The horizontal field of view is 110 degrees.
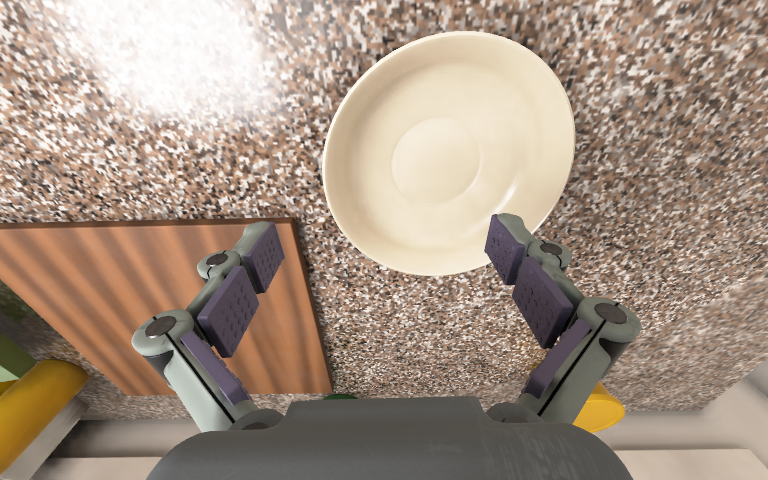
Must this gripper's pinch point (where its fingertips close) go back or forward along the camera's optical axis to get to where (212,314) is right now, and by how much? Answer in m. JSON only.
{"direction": "back", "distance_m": 0.053}

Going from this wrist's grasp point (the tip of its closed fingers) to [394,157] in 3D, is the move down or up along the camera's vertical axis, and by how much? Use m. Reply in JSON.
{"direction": "up", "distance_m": 0.068}

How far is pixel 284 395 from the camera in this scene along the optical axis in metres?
0.470

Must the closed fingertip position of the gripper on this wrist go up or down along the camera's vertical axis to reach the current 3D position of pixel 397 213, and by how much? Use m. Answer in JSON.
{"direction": "up", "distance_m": 0.023}

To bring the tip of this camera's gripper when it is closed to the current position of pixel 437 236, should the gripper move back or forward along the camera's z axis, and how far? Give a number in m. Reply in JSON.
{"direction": "forward", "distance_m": 0.125}

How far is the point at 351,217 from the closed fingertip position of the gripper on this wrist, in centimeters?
9.6

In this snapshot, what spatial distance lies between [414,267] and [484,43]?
17.0cm

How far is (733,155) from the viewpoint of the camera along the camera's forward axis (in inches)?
9.39

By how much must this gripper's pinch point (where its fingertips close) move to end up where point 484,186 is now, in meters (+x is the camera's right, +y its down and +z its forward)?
(0.090, -0.046, 0.103)

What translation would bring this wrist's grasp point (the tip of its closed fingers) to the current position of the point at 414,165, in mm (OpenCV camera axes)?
(27, -63, 96)

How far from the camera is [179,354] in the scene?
7.4 cm

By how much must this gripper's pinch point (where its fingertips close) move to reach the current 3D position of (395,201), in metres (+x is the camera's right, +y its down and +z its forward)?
(0.011, -0.033, 0.112)

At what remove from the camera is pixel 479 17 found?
0.610 ft

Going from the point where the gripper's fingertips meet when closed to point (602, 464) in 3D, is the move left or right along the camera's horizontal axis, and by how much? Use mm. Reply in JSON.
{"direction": "right", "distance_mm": 32}

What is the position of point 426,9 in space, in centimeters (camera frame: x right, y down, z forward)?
(2.9, -15.6, 18.4)

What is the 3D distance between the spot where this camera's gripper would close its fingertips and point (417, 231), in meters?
0.128

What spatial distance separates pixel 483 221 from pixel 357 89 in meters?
0.159

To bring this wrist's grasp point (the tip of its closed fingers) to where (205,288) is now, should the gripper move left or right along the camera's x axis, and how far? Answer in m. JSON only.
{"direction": "left", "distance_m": 0.063}

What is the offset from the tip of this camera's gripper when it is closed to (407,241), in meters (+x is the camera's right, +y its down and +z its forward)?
(0.023, 0.004, 0.122)

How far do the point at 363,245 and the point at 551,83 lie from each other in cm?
17.1
